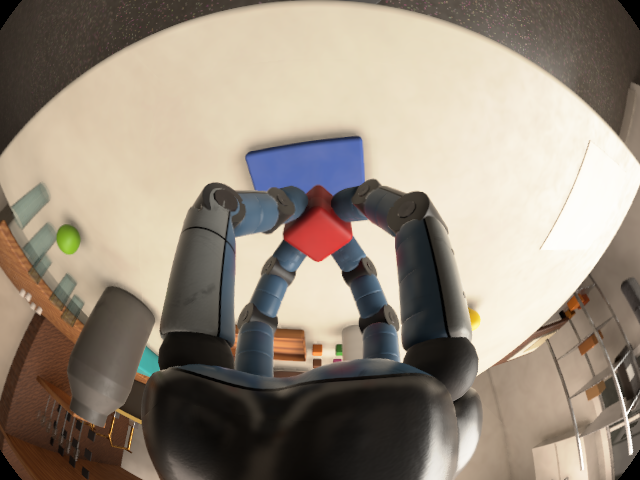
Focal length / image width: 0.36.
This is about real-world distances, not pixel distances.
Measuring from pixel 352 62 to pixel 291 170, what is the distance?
156 mm

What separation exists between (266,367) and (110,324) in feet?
2.167

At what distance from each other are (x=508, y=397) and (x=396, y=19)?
14.045 ft

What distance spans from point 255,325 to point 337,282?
0.348 metres

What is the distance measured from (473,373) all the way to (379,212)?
6.6 cm

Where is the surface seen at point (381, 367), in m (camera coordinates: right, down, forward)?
(0.010, 0.020, 0.031)

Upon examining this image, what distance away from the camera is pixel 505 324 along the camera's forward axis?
0.644m

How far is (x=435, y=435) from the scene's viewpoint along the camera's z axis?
2.0cm

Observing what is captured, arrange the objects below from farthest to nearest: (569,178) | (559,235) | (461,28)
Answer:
(559,235), (569,178), (461,28)

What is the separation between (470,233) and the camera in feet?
1.201

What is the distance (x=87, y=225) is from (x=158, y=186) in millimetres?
310

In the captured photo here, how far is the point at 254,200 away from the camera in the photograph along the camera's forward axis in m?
0.085

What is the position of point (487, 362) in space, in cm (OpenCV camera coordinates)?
(99.4, 72.7, 97.8)

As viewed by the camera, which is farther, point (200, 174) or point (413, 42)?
point (200, 174)

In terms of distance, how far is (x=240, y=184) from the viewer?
0.314 m

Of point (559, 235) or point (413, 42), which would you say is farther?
point (559, 235)

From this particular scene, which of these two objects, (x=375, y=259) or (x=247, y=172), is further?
(x=375, y=259)

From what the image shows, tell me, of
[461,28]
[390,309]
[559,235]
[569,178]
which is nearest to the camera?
[390,309]

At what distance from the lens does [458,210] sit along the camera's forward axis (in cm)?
33.6

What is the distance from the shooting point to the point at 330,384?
0.028m

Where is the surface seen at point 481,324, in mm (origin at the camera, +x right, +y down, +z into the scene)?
(550, 288, 615)

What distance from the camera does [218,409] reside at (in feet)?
0.096

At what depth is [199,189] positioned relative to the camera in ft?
1.040
